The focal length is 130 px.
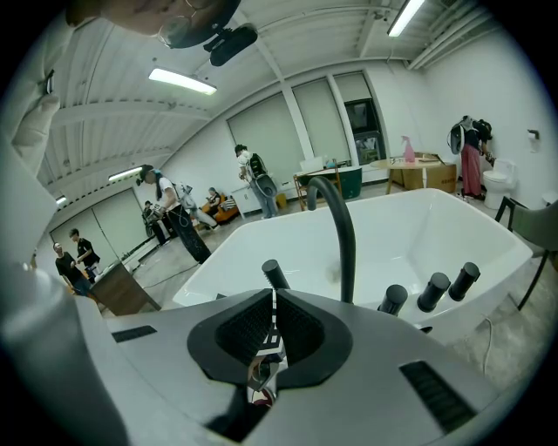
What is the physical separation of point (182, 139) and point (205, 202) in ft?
6.31

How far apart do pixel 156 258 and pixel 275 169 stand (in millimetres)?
4007

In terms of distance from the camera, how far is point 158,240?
11.872 feet

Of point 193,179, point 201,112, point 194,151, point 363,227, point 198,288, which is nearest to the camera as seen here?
point 198,288

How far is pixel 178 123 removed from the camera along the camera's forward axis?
2.11m

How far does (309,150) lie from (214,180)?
2569 millimetres

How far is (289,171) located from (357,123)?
1.85m

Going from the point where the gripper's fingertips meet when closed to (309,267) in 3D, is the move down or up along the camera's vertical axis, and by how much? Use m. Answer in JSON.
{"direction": "down", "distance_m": 0.247}

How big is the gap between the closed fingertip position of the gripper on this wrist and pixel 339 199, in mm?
140

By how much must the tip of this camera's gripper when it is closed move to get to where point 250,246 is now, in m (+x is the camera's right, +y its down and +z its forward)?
(-0.202, 0.108, 0.874)

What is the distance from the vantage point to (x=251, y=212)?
3.25 meters

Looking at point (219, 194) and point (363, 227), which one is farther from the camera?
point (219, 194)

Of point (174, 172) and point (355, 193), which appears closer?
point (355, 193)

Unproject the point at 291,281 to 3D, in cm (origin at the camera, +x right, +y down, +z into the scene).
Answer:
(9.6, 41.3, 91.3)

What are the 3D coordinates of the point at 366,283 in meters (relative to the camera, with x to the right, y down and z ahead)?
(0.529, 0.353, 0.672)

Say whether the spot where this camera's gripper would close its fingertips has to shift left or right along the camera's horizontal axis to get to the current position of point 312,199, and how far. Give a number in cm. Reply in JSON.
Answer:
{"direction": "right", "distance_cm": 8.7}

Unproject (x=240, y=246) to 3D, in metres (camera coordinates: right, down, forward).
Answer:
(-0.271, 0.157, 0.915)

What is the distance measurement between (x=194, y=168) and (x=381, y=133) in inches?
186.94

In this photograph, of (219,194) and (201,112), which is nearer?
(201,112)

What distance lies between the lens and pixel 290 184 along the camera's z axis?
117.25 inches

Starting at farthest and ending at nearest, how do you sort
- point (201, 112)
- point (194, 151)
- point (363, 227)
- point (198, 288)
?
point (194, 151) > point (201, 112) > point (363, 227) > point (198, 288)

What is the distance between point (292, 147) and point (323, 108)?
107.0 cm

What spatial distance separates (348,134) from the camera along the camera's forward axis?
2.18 metres

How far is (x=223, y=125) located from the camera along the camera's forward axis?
8.503 ft

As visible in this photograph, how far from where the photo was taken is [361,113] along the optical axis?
1.98 m

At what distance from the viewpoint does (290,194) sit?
3.06 m

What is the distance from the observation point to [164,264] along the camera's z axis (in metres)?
2.35
